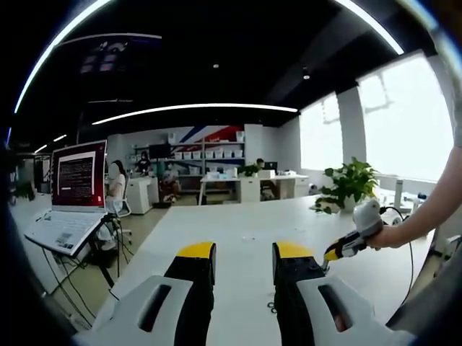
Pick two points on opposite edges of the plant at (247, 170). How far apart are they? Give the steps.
True span ≈ 57.4 cm
Endpoints: (238, 173), (259, 168)
Apparent span = √((259 - 238)² + (173 - 168)²) = 22 px
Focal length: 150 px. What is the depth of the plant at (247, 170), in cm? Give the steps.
Depth = focal length × true span / apparent span = 150 × 57.4 / 22 = 391.4 cm
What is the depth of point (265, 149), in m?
5.83
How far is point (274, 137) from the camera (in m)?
5.93
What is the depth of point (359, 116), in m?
2.35
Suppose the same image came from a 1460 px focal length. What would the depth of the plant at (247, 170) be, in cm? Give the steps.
Depth = focal length × true span / apparent span = 1460 × 57.4 / 22 = 3809.3 cm
